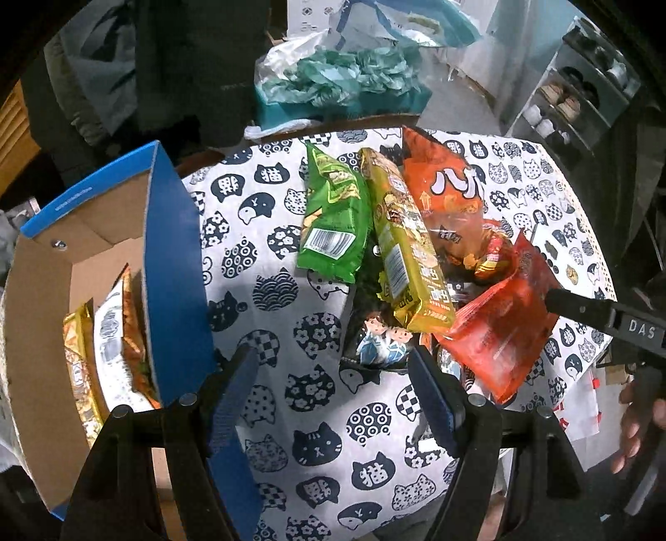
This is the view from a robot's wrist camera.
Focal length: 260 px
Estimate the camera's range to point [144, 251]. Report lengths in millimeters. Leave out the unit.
114
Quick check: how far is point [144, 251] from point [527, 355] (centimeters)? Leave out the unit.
30.7
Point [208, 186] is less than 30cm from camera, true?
Yes.
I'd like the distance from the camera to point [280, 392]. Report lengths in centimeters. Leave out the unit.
18.9
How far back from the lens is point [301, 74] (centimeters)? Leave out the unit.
30.1
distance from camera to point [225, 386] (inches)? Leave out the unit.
3.1
